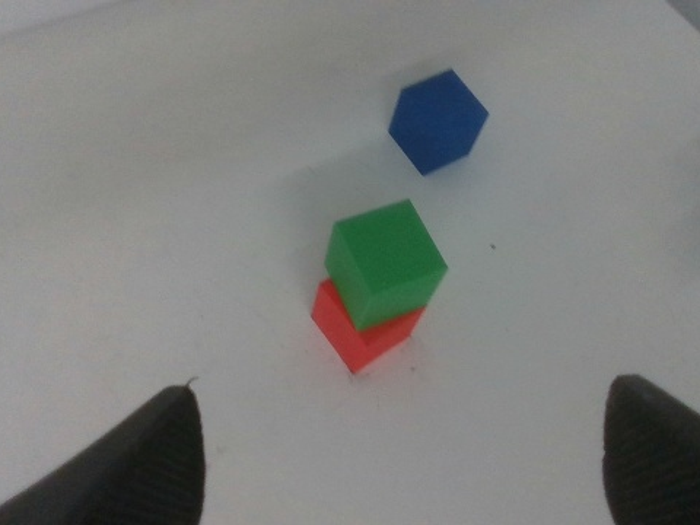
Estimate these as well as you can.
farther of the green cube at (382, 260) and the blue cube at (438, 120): The blue cube.
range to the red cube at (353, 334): 41.5 cm.
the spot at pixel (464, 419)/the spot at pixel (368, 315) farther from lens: The spot at pixel (464, 419).
